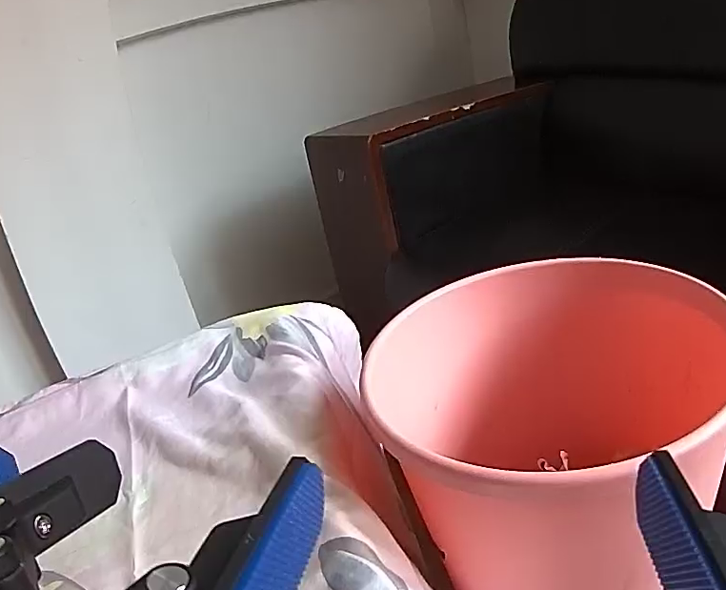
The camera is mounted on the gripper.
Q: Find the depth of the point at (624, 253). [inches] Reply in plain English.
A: The distance from the camera to the point at (624, 253) is 29.2 inches.
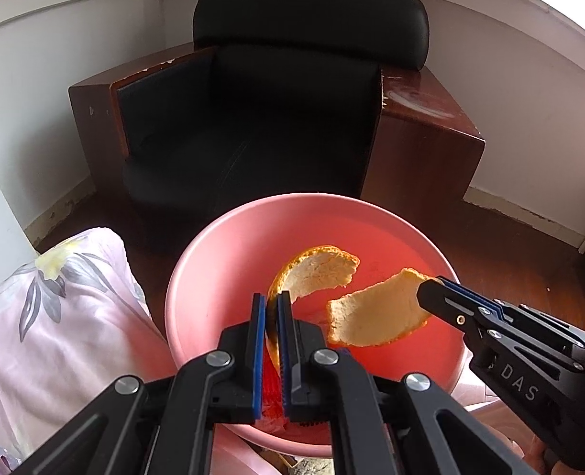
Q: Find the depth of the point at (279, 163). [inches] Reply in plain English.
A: The distance from the camera to the point at (279, 163) is 24.3 inches.
